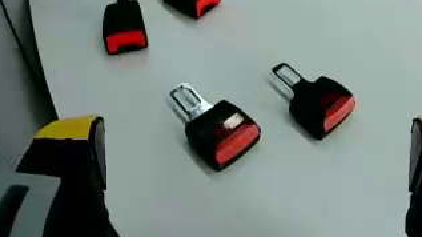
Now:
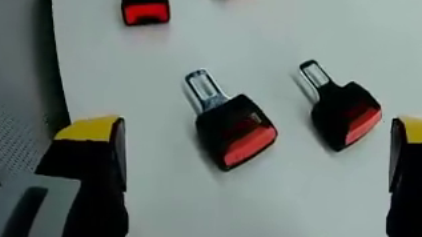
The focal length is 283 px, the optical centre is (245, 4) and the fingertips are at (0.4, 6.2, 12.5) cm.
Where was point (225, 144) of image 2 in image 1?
[214, 146]
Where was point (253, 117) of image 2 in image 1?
[236, 118]
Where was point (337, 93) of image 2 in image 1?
[309, 88]
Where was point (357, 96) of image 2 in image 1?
[328, 88]
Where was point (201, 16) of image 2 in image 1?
[176, 38]
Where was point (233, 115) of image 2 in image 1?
[217, 119]
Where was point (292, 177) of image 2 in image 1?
[281, 170]
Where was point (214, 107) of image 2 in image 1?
[200, 115]
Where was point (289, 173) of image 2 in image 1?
[277, 167]
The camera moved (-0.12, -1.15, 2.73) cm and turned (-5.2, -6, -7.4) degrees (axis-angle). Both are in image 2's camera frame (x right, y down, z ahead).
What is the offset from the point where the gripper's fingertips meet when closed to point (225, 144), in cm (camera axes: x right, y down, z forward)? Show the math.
Match in image 1: (214, 146)
Lens distortion: large, but it mostly cancels out here
Corrected for the turn = (214, 146) rotated by (5.2, 6, 7.4) degrees = (229, 111)
Disparity in y = 111 - 144 = -33 px
Pixels from centre = 111 - 4 = 107 px
Depth = (focal length * move down - pixels from centre * move ahead) / disparity = (283 * (-1.15) - 107 * 2.73) / (-33) = (-325.45 - 292.11) / (-33) = -617.56 / (-33) = 18.7 cm
Right of the camera ≈ -1.5 cm
Down from the camera ≈ 10.2 cm
From the fingertips = (right, down, depth) - fingertips = (-1.5, 10.2, 18.7) - (0.4, 6.2, 12.5) = (-1.9, 4.0, 6.2) cm
Between the fingers? no
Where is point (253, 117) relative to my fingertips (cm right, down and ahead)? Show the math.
Match in image 1: (236, 118)
Lens distortion: small
Corrected for the turn = (236, 118) rotated by (5.2, 6, 7.4) degrees = (253, 89)
Disparity in y = 89 - 117 = -28 px
Pixels from centre = 89 - 4 = 85 px
Depth = (focal length * move down - pixels from centre * move ahead) / disparity = (283 * (-1.15) - 85 * 2.73) / (-28) = (-325.45 - 232.05) / (-28) = -557.5 / (-28) = 19.9 cm
Right of the camera ≈ 0.6 cm
Down from the camera ≈ 8.5 cm
From the fingertips = (right, down, depth) - fingertips = (0.6, 8.5, 19.9) - (0.4, 6.2, 12.5) = (0.2, 2.3, 7.4) cm
Between the fingers? no
